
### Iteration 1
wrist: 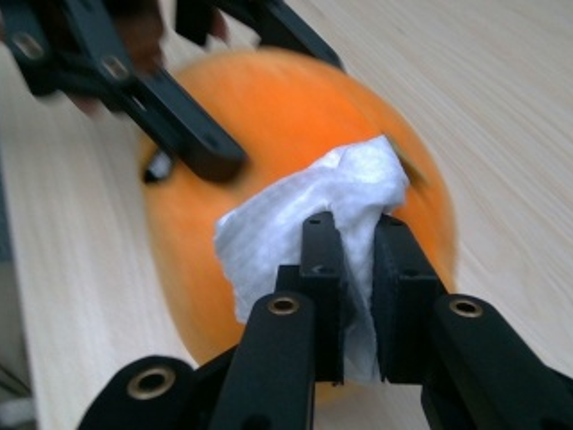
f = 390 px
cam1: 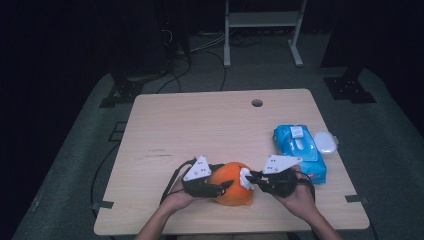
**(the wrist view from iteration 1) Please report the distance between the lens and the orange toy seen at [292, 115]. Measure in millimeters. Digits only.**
119


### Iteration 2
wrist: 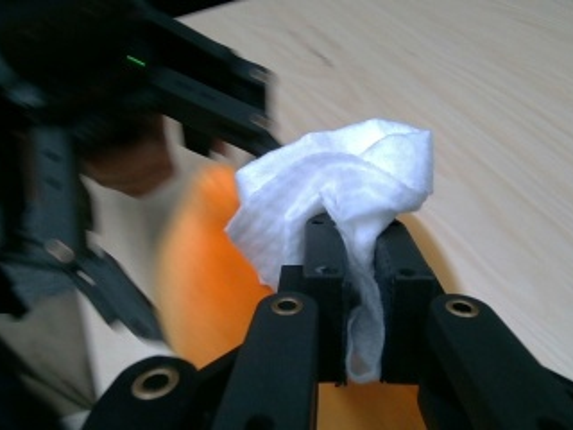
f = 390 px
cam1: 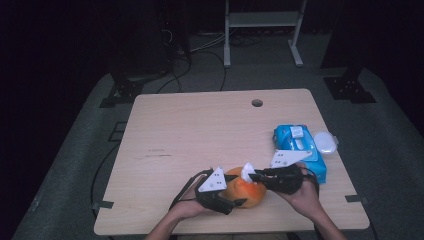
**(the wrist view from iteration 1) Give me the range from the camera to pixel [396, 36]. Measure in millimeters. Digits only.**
361

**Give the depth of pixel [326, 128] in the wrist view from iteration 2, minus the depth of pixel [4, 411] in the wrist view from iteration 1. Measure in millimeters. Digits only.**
90

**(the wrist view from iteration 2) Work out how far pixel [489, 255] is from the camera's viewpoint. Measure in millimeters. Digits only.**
235

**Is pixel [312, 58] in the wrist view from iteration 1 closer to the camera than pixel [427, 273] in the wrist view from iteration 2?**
no

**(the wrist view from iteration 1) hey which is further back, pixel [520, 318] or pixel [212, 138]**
pixel [520, 318]

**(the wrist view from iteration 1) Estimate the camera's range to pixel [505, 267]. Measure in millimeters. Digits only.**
215

